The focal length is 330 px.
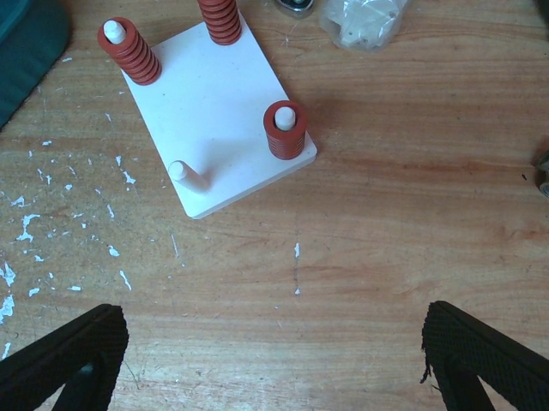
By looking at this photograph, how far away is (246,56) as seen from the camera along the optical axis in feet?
0.961

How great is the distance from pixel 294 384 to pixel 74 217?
23.7 centimetres

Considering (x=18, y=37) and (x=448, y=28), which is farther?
(x=448, y=28)

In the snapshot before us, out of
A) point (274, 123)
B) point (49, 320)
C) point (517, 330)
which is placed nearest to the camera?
point (274, 123)

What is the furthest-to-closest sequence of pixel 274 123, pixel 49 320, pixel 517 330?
pixel 49 320 > pixel 517 330 > pixel 274 123

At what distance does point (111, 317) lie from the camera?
0.089m

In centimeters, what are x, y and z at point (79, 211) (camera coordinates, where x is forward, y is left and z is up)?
(29.5, 17.2, -0.7)

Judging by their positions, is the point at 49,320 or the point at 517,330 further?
the point at 49,320

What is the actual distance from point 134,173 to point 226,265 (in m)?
0.118

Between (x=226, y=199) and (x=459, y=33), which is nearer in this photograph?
(x=226, y=199)

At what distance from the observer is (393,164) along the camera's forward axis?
0.285 m

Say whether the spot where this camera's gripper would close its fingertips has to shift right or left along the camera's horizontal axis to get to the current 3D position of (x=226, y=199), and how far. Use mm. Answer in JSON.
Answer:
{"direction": "left", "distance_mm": 38}

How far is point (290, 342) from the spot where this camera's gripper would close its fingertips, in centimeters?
18.9

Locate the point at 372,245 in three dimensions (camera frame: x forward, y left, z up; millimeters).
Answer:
(275, -83, -34)

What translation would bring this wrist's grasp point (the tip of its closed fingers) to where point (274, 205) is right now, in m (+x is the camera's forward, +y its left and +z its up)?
(0.190, -0.001, 0.031)

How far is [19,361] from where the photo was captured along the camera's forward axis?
62 mm

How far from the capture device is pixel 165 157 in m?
0.283

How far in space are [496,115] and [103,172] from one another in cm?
35.1

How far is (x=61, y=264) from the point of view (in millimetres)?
289

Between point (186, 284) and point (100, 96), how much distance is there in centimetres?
19.5

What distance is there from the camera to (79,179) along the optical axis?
300 mm

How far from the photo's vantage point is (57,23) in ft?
0.972

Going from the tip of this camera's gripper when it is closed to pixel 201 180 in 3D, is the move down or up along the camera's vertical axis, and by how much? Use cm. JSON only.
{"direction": "up", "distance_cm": 5.1}

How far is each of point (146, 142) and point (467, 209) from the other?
284mm

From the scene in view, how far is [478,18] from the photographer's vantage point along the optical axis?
0.301 m

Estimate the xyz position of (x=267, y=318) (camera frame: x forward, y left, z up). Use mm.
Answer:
(271, 4, -93)

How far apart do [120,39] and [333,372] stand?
0.302m
